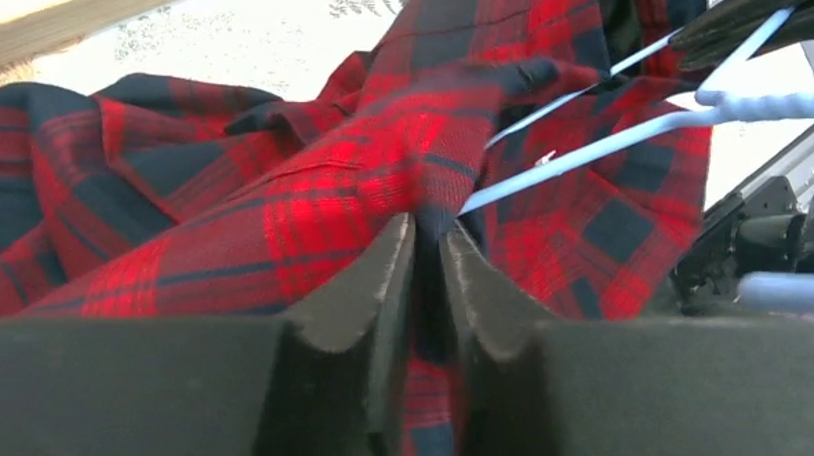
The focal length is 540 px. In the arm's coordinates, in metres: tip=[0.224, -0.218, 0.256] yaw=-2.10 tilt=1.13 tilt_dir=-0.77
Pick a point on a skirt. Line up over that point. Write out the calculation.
Skirt: at (359, 171)
Spot straight below the gripper: (271, 252)
Gap right in the picture ≈ -0.014 m (measured in the arm's xy plane; from this camera angle, the point appears right of the landing spot)
Gap up in the picture ≈ 0.017 m
Picture right, in the arm's axes = (cos(yaw), sin(yaw)) = (cos(-2.10), sin(-2.10)) = (-0.505, -0.863)
Picture up, in the arm's axes = (-sin(yaw), cos(yaw)) = (0.863, -0.505)
Move = gap right × picture right + gap up × picture up = -0.014 × (-0.505, -0.863) + 0.017 × (0.863, -0.505) = (0.022, 0.003) m
Goal = tip + move = (0.224, -0.218) + (0.022, 0.003) = (0.246, -0.215) m
Length of the move = √(0.022² + 0.003²) = 0.022 m
Already lined up (within 0.02 m)? 0.022 ≥ 0.02, so no
